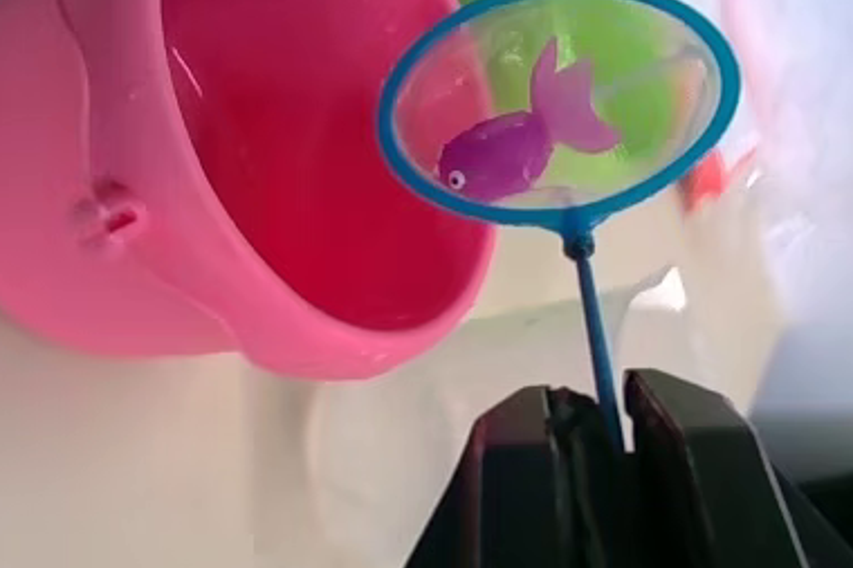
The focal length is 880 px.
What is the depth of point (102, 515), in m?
0.227
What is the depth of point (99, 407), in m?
0.228
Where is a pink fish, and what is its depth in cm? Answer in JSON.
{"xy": [492, 162], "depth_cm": 17.8}
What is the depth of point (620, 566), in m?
0.067
